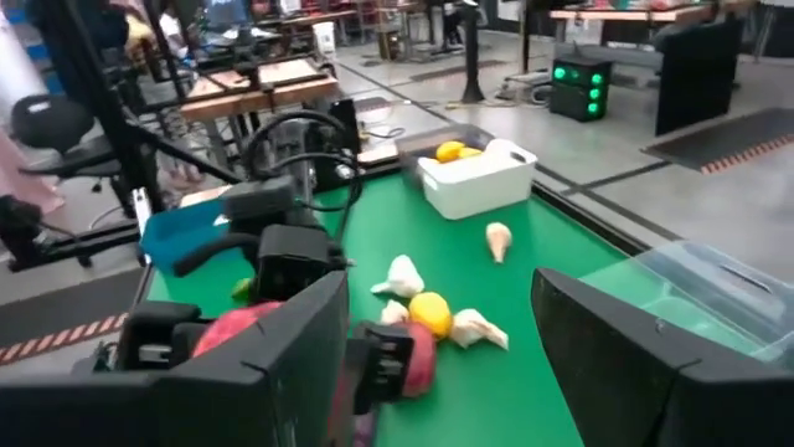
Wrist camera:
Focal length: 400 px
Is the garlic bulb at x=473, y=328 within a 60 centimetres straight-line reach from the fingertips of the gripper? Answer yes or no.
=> yes
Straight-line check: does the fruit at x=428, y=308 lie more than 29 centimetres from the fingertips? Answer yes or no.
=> yes
